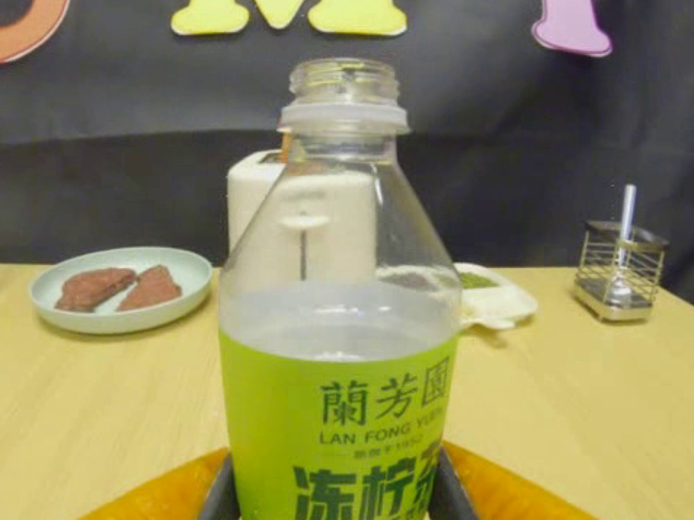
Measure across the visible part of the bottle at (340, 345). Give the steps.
True size ≈ 5.5 cm
Edges: (221, 345), (454, 345)
Apparent size = 454 − 221 = 233 px
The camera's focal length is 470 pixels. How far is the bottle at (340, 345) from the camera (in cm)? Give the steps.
Depth = focal length × true size / apparent size = 470 × 5.5 / 233 = 11.1 cm
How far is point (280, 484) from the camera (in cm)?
10.6
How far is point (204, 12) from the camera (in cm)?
54.1
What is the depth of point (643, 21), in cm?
55.6
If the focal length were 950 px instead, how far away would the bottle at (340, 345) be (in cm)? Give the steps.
Depth = focal length × true size / apparent size = 950 × 5.5 / 233 = 22.4 cm
